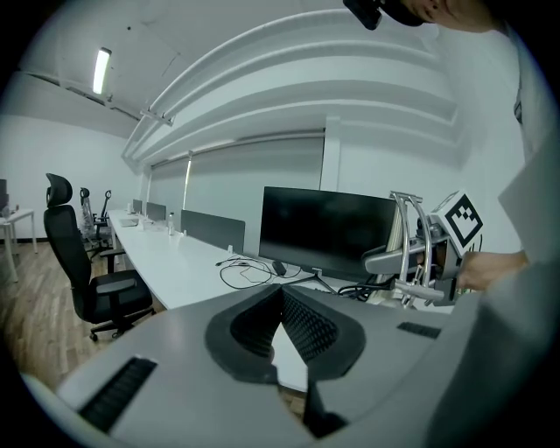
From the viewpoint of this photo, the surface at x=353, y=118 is 67 centimeters away.
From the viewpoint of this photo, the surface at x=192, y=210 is 158 centimeters away.
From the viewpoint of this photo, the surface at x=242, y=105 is 92 centimeters away.
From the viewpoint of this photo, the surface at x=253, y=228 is 118 centimeters away.
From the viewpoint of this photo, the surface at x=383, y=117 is 59 centimeters away.
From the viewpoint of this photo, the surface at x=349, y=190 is 72 centimeters away.
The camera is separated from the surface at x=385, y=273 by 15 centimeters.
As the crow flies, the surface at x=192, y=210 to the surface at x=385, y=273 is 195 centimeters.
